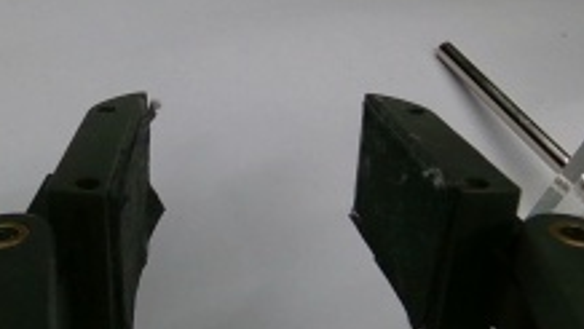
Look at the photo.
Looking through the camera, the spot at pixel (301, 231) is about 0.16 meters away.
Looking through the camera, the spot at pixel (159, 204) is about 0.15 meters away.
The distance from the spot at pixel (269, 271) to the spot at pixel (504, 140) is 0.10 meters.
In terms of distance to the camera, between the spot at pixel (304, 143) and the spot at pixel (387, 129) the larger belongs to the spot at pixel (304, 143).
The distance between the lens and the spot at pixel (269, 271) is 0.15 meters.
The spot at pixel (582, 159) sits 0.20 meters from the camera.
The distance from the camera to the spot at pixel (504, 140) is 0.20 meters.
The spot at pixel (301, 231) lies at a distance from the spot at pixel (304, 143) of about 0.03 meters.
